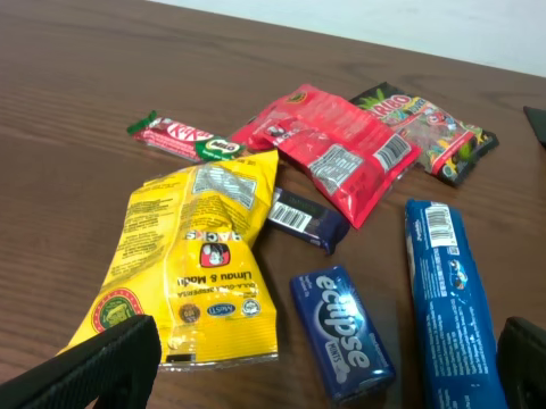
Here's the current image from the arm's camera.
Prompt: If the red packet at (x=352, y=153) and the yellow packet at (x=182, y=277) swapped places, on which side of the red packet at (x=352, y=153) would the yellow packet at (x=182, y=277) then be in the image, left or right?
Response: right

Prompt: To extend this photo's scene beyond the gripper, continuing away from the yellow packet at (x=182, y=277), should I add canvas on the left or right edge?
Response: right

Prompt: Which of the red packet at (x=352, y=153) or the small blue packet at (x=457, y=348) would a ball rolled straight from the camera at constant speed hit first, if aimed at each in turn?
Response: the small blue packet

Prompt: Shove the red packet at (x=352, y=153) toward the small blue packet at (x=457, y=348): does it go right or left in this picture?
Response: right

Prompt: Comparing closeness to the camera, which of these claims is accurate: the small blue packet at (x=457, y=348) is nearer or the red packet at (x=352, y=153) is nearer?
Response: the small blue packet is nearer

